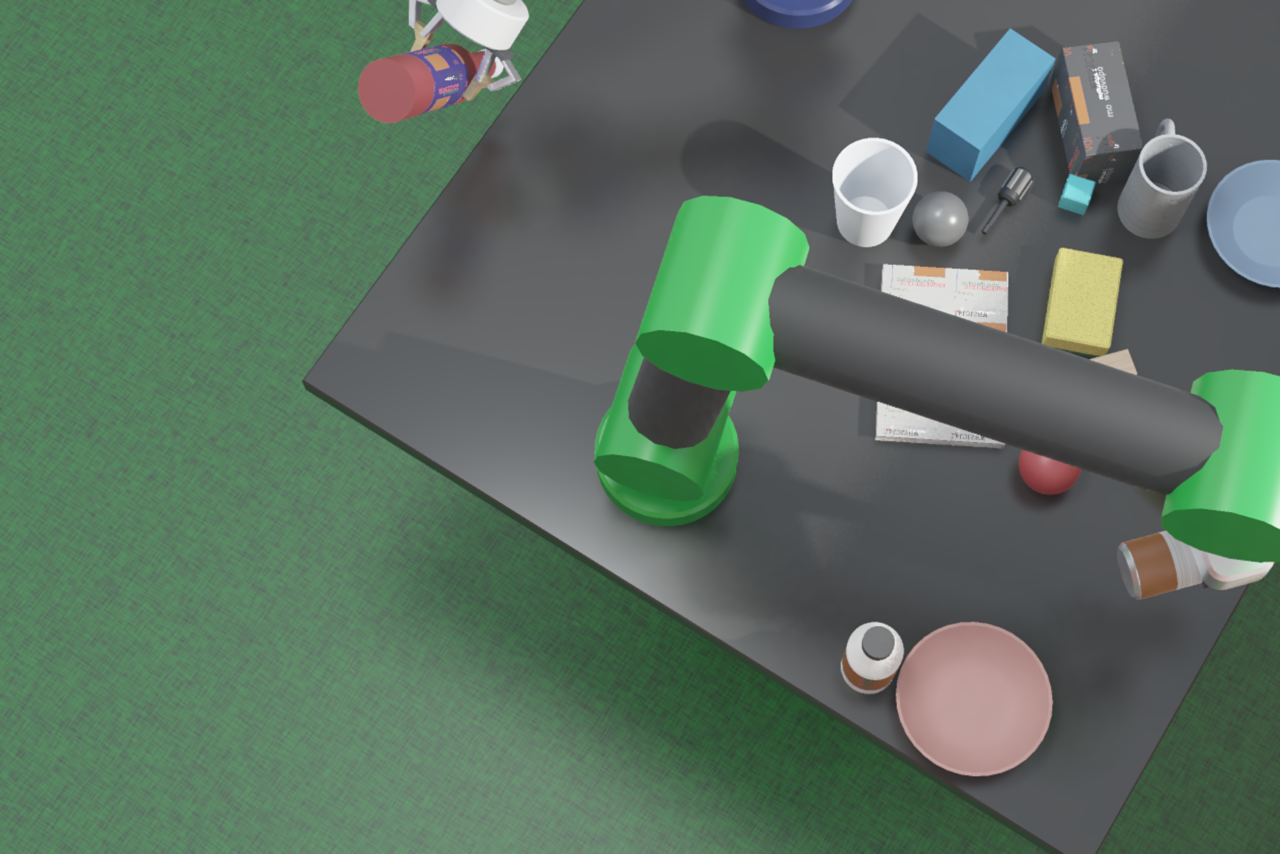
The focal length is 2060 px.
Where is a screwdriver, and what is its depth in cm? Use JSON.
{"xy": [1010, 193], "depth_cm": 213.3}
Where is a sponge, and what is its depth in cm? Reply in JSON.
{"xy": [1082, 303], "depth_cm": 208.0}
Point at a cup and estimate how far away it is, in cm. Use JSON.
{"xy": [872, 189], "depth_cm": 214.0}
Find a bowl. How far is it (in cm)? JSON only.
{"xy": [974, 699], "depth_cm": 198.0}
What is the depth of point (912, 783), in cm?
271.9
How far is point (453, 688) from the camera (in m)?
2.77
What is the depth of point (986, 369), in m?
1.58
